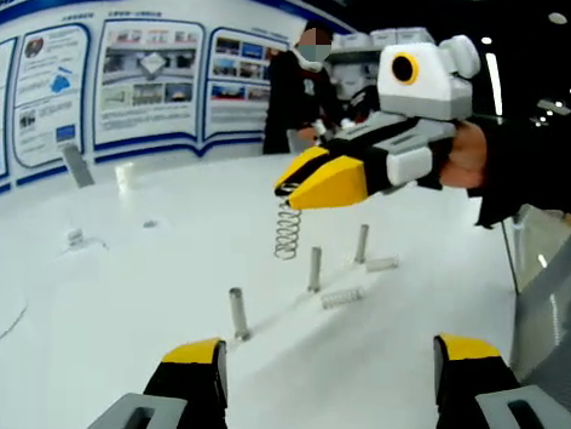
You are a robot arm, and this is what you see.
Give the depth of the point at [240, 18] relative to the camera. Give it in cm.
194 cm

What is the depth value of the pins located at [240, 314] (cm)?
21 cm

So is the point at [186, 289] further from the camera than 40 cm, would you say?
Nope

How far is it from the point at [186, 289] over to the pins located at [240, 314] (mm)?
120 mm

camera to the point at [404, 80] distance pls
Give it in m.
0.17 m

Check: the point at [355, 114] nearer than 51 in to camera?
Nope

